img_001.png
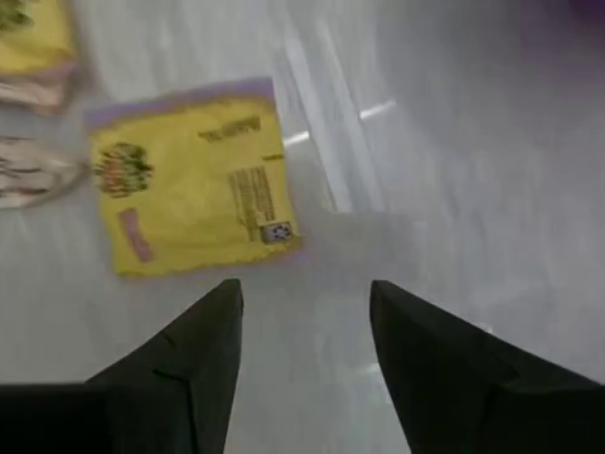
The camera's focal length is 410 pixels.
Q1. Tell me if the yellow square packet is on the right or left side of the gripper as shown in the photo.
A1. left

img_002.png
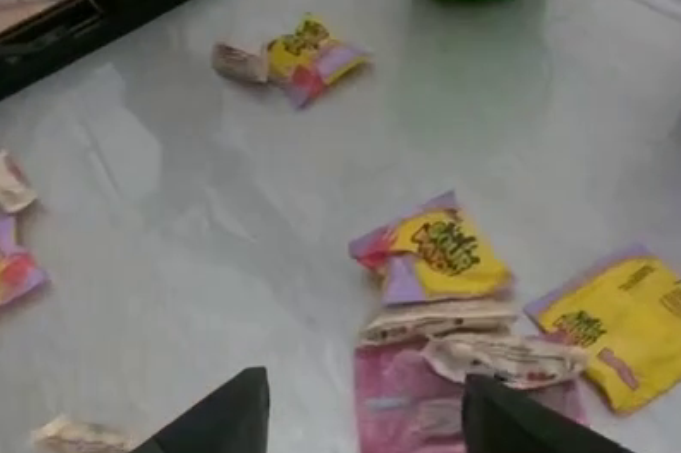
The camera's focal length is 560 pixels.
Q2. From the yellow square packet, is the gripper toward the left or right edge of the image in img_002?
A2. left

